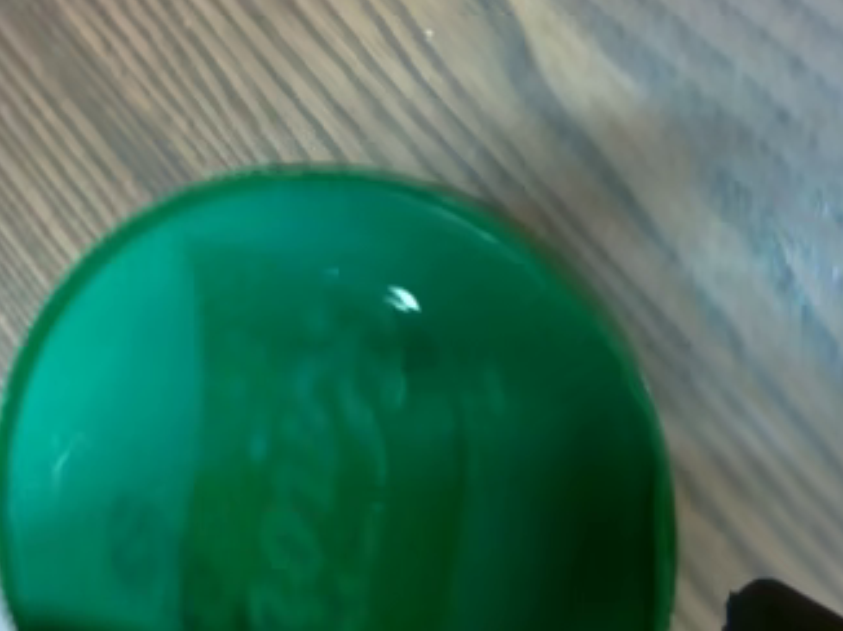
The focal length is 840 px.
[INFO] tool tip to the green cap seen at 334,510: 2.8 cm.
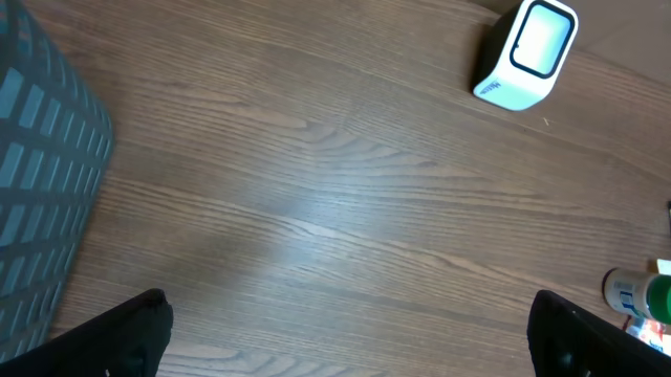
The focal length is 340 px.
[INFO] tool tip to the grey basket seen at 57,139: 25.0 cm.
